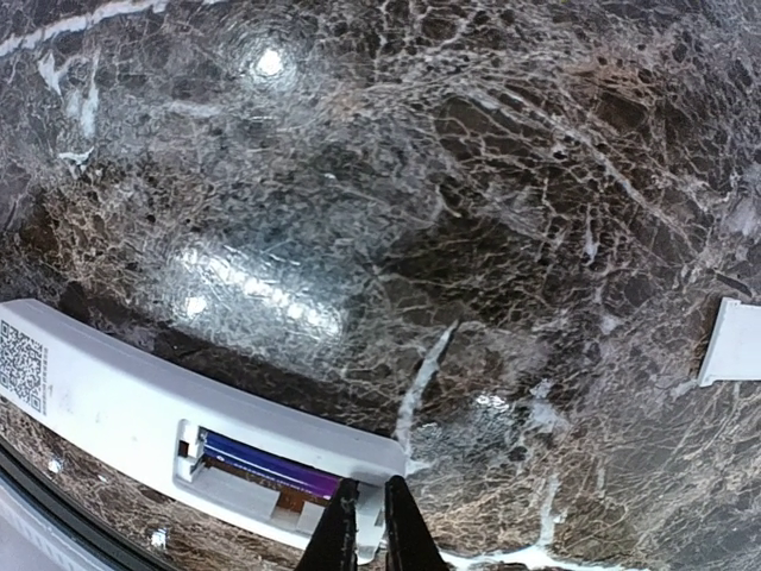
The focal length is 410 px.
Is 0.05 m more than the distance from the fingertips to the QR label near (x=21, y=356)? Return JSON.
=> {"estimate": false}
